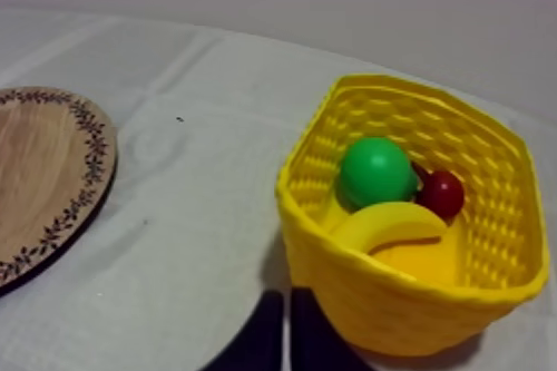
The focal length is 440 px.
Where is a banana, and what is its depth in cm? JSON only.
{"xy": [389, 222], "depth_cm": 34.8}
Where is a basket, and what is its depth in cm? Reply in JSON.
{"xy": [402, 313], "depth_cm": 23.5}
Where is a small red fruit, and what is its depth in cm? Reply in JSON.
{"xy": [441, 194], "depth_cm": 37.3}
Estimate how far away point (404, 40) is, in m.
0.609
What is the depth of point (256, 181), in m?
0.400
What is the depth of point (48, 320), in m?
0.262
